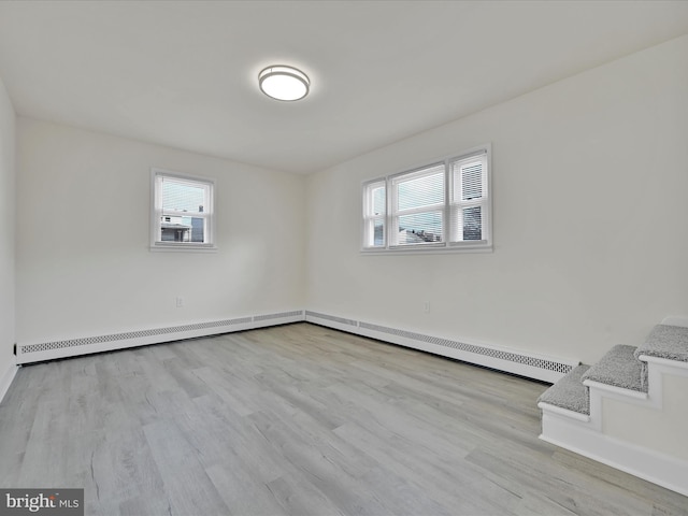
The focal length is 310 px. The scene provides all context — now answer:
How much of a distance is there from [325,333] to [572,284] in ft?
10.2

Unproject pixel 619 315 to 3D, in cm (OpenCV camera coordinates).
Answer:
(211, 44, 234)

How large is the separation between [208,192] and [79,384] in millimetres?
2780

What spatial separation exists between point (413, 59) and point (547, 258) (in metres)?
2.01

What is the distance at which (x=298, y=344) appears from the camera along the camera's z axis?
3.97 m

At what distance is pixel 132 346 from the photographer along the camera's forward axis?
381 centimetres

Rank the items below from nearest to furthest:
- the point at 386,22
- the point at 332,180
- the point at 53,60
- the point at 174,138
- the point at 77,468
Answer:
1. the point at 77,468
2. the point at 386,22
3. the point at 53,60
4. the point at 174,138
5. the point at 332,180

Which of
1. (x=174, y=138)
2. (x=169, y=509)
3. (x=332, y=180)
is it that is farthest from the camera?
(x=332, y=180)

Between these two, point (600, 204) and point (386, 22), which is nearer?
point (386, 22)

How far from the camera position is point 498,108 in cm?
302

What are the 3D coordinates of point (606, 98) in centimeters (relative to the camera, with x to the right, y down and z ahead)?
(206, -125, 240)

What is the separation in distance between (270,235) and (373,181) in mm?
2001

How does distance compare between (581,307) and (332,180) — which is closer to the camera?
(581,307)

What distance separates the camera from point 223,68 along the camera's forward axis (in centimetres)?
244

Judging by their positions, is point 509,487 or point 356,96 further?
point 356,96

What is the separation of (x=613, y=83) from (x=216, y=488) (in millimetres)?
3751

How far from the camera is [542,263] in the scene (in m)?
2.73

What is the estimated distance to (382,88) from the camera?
8.99ft

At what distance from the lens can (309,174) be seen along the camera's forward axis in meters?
5.52

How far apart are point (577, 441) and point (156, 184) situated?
4.91 m

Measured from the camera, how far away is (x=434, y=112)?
3.19m

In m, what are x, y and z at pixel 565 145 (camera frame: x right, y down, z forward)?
(1.88, -0.95, 2.59)

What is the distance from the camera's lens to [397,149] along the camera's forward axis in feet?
13.2
